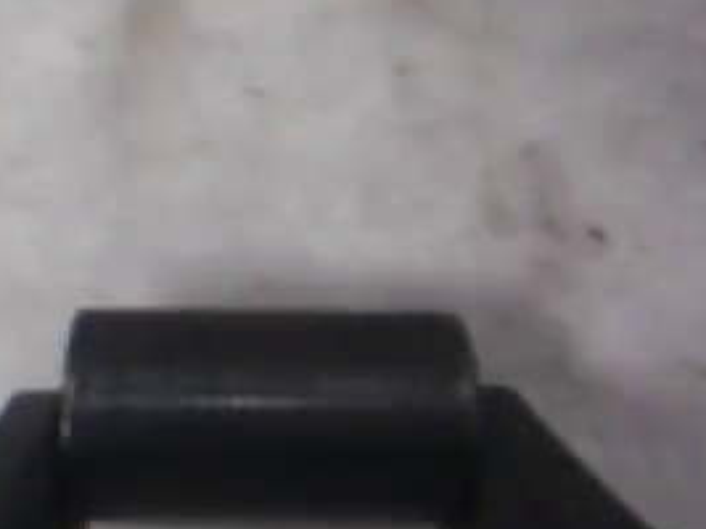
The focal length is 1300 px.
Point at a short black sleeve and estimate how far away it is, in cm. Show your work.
Position in the image: (265, 411)
Edges: (61, 412), (477, 416)
Size in the image = √((477 − 61)² + (416 − 412)²) = 416 px
Physical size ≈ 3.4 cm
Depth = focal length × physical size / size in the image = 1300 × 3.4 / 416 = 10.6 cm
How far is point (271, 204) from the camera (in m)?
0.121
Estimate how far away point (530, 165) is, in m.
0.119
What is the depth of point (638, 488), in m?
0.125
